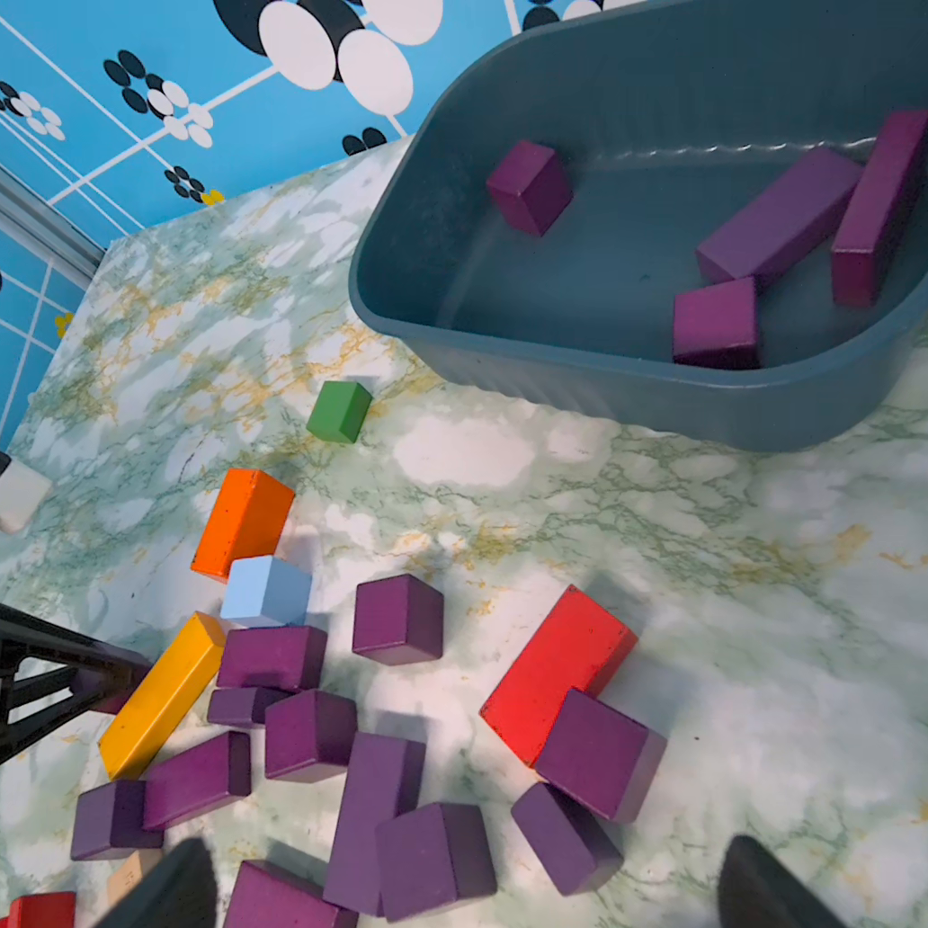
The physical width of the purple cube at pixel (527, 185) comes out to 3.9 centimetres.
